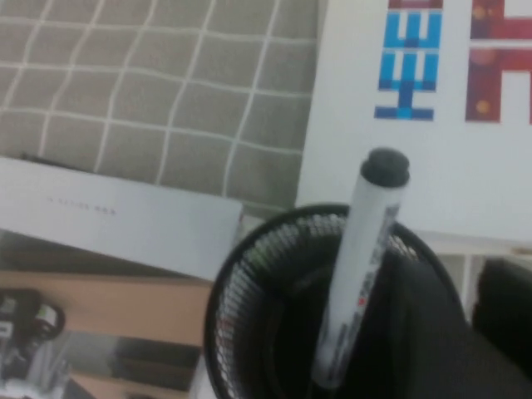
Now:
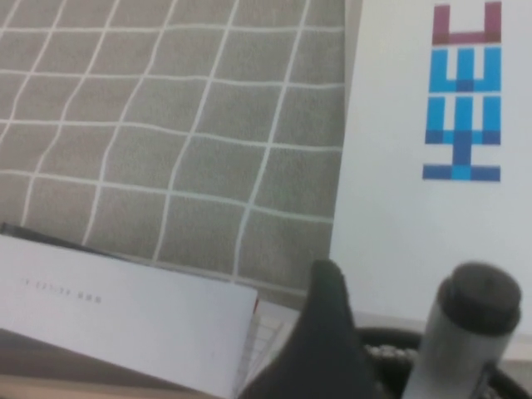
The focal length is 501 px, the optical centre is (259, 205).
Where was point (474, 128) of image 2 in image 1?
[416, 78]
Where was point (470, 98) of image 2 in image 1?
[415, 54]
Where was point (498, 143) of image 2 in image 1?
[434, 90]
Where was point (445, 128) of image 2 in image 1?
[393, 78]
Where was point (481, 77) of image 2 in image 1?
[425, 37]
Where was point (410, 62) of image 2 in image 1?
[370, 23]
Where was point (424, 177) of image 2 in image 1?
[375, 116]
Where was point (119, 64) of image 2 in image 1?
[121, 16]
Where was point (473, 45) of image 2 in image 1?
[420, 10]
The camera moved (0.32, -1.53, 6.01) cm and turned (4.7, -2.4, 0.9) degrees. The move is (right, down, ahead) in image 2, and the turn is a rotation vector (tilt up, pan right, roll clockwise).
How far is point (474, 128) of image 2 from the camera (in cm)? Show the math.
Match in image 1: (416, 78)
Lens distortion: small
Corrected for the turn = (416, 78) rotated by (-4.7, 2.4, -0.9) degrees = (435, 117)
Shift in x = 435 - 474 = -39 px
Pixels from centre = 435 - 259 = 176 px
Depth = (focal length × move right - pixels from centre × move ahead) / shift = (501 × 0.32 - 176 × 6.01) / (-39) = (160.32 - 1057.76) / (-39) = -897.44 / (-39) = 23.0 cm
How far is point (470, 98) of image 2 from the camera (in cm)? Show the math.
Match in image 1: (415, 54)
Lens distortion: small
Corrected for the turn = (415, 54) rotated by (-4.7, 2.4, -0.9) degrees = (433, 94)
Shift in x = 433 - 470 = -37 px
Pixels from centre = 433 - 259 = 174 px
Depth = (focal length × move right - pixels from centre × move ahead) / shift = (501 × 0.32 - 174 × 6.01) / (-37) = (160.32 - 1045.74) / (-37) = -885.42 / (-37) = 23.9 cm
